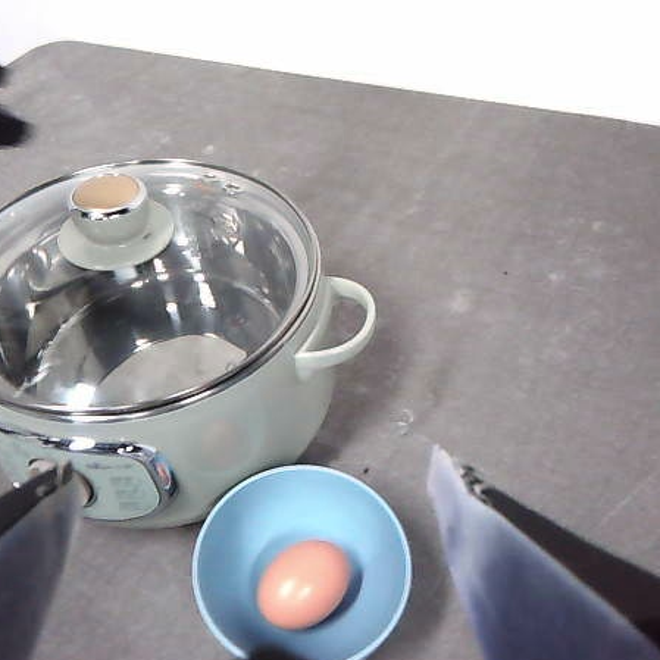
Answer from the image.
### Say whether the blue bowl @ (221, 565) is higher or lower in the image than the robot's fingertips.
lower

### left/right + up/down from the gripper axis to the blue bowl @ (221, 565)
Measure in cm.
left 2.3 and down 18.9

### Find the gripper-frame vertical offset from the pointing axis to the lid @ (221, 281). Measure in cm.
down 6.0

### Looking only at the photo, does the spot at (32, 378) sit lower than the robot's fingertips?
no

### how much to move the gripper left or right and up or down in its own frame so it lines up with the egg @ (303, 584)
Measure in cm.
right 2.5 and down 18.6

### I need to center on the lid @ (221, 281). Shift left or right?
left

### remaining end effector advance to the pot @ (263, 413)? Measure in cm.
22.8

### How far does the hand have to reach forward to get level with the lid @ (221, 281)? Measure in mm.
370

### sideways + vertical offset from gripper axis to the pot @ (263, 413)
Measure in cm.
right 0.3 and down 10.0

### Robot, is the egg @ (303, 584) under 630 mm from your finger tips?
yes

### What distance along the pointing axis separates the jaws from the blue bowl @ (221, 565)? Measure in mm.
206

